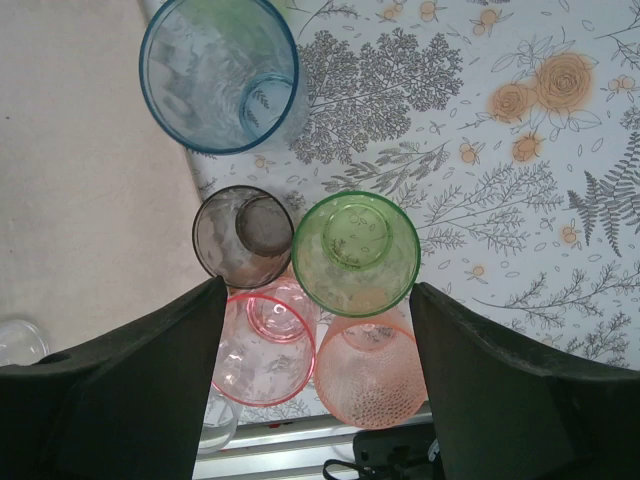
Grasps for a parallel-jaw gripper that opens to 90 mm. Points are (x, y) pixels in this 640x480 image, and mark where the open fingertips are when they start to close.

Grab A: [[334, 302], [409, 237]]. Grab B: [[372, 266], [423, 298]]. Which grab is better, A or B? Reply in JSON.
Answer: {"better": "B", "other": "too_narrow"}

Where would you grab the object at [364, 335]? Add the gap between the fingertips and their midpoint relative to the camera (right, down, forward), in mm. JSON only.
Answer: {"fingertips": [[278, 327], [349, 264]], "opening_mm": 71, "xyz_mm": [-6, 42, 288]}

